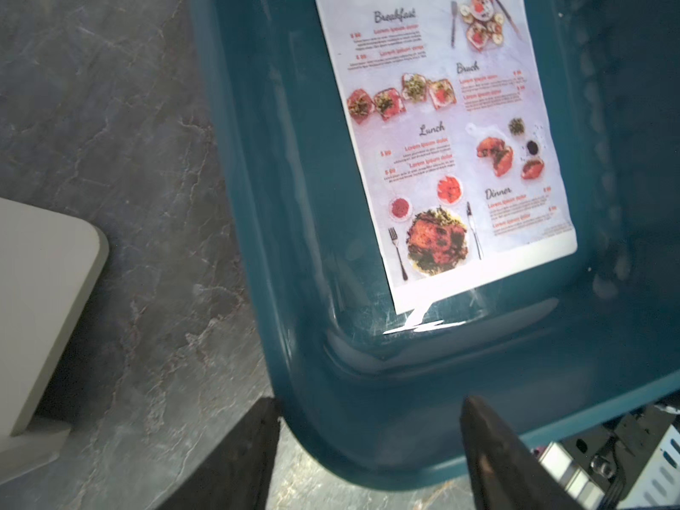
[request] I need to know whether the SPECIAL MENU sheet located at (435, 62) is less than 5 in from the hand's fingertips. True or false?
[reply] false
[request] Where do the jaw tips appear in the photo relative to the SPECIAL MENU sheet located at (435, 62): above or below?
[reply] below
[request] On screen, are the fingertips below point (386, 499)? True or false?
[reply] false
